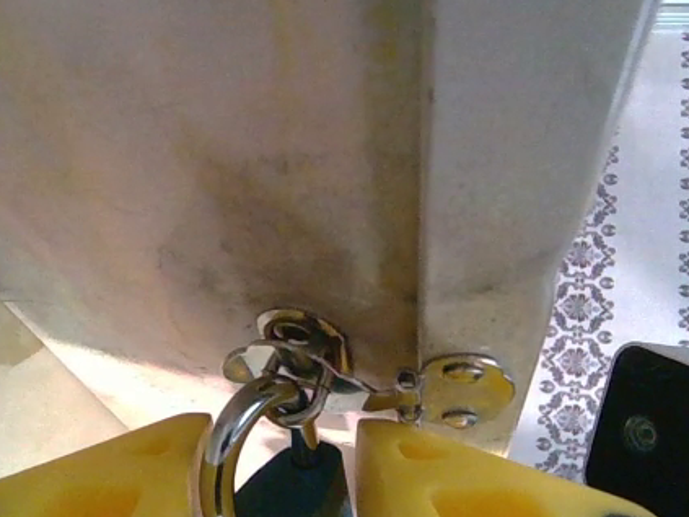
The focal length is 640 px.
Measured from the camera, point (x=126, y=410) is 14.3 cm away.
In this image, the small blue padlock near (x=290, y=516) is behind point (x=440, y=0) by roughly 4.4 cm.
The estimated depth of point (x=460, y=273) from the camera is 7.0 cm.
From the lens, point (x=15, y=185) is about 7.6 cm away.
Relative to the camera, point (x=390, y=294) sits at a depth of 7.9 cm.
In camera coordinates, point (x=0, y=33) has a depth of 5.6 cm.
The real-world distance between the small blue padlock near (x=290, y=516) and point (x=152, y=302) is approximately 3.6 cm.
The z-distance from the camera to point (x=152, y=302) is 9.5 cm.
